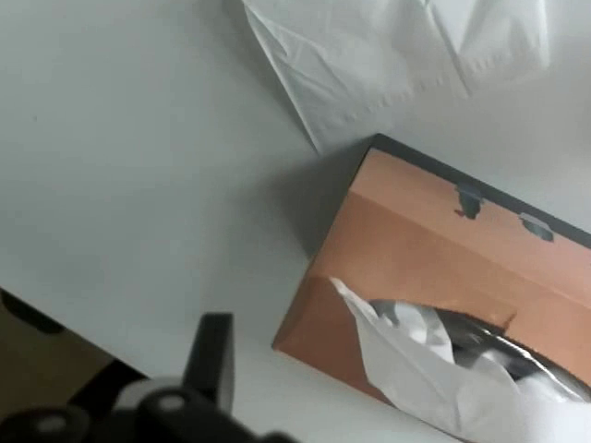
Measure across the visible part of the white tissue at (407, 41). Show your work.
Actual size ≈ 17.6 cm
Opposite edges: (259, 41), (546, 41)
Apparent size = 546 − 259 = 287 px
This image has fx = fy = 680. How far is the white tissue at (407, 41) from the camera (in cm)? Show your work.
Distance from the camera = focal length × actual size ÷ apparent size = 680 × 17.6 ÷ 287 = 41.7 cm
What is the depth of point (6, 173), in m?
0.555
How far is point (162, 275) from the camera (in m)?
0.560
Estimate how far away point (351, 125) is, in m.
0.465
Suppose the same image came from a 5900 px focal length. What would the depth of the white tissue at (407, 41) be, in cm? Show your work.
Distance from the camera = focal length × actual size ÷ apparent size = 5900 × 17.6 ÷ 287 = 361.8 cm
